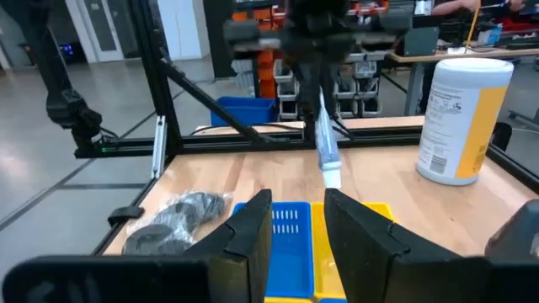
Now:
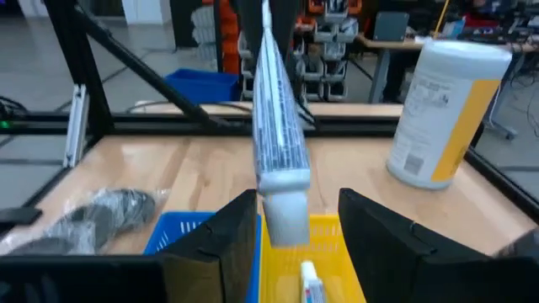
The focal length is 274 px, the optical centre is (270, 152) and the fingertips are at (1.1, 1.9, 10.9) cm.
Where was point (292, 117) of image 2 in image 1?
[328, 130]
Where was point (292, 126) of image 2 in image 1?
[327, 137]
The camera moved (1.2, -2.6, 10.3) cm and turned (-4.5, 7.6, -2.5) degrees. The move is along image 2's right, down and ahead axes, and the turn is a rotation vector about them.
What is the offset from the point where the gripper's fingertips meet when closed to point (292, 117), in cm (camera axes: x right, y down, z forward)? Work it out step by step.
Same point in image 1: (328, 130)
Lens distortion: too large to triangulate
Depth by eye ~ 10.2 cm
Right of the camera = (x - centre x) * depth / focal length = (292 - 270) * 10.2 / 274 = 0.8 cm
Down from the camera = (y - centre y) * depth / focal length = (117 - 152) * 10.2 / 274 = -1.3 cm
From the fingertips = (right, down, depth) - fingertips = (0.8, -1.3, 10.2) - (1.1, 1.9, 10.9) = (-0.3, -3.2, -0.7) cm
Is that point where the fingertips would close? no
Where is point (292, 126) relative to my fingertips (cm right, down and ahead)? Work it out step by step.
Same point in image 1: (327, 137)
Lens distortion: too large to triangulate
Depth by eye ~ 10.1 cm
Right of the camera = (x - centre x) * depth / focal length = (292 - 270) * 10.1 / 274 = 0.8 cm
Down from the camera = (y - centre y) * depth / focal length = (126 - 152) * 10.1 / 274 = -1.0 cm
From the fingertips = (right, down, depth) - fingertips = (0.8, -1.0, 10.1) - (1.1, 1.9, 10.9) = (-0.3, -2.9, -0.8) cm
Is that point where the fingertips would close? no
